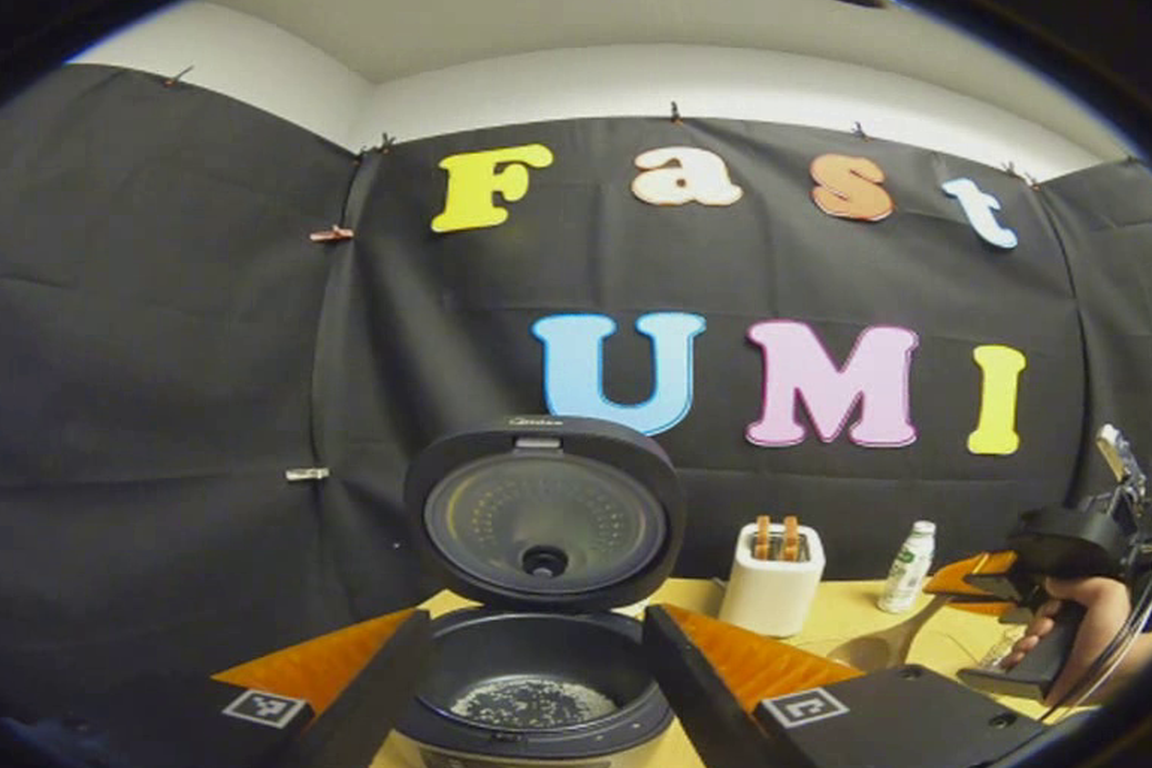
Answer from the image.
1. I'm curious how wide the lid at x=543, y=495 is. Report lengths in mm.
244 mm.
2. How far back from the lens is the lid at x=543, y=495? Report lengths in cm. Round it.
42 cm.
